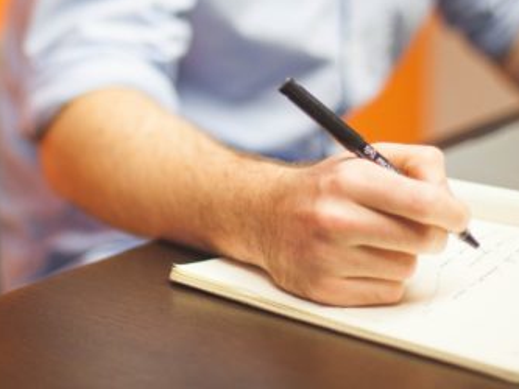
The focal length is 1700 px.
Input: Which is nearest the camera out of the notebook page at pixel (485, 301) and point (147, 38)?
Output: The notebook page at pixel (485, 301)
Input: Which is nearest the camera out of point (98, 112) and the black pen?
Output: The black pen
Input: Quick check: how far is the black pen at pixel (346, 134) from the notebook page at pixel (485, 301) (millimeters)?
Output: 94 millimetres
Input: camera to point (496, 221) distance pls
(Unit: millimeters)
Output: 819 millimetres
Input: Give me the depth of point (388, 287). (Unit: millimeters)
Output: 735 millimetres
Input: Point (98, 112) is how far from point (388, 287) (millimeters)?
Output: 241 millimetres
